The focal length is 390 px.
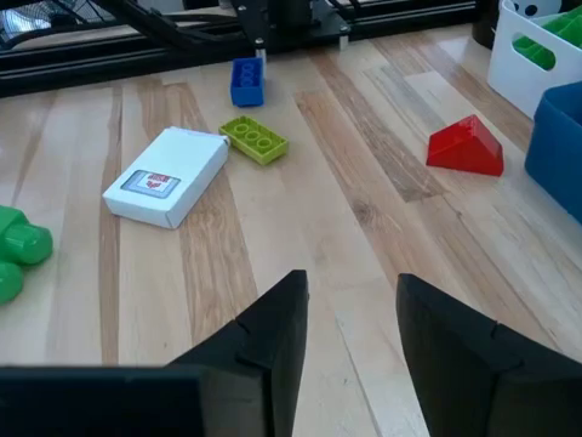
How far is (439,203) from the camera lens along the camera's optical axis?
1.026ft

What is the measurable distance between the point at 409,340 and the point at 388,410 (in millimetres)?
145

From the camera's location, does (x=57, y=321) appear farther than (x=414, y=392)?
Yes

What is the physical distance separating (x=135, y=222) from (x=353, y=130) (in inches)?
8.46

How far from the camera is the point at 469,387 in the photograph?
2.52 inches

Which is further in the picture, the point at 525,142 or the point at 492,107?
the point at 492,107

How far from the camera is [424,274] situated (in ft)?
0.883

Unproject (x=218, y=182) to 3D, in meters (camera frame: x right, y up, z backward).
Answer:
(-0.061, 0.031, -0.344)

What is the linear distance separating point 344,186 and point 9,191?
28.7 centimetres

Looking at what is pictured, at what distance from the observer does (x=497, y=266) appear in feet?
0.883

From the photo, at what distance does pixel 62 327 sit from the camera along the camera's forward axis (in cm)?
26.0

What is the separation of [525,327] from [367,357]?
4.05 inches

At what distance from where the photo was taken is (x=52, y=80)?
459 mm

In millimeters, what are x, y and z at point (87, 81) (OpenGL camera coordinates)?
(-232, 157, -466)

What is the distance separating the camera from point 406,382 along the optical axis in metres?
0.221

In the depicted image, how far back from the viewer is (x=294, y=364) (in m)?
0.083

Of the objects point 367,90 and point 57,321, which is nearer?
point 57,321

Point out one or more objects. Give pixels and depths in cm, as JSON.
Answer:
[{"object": "red brick", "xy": [464, 145], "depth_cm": 31.9}]
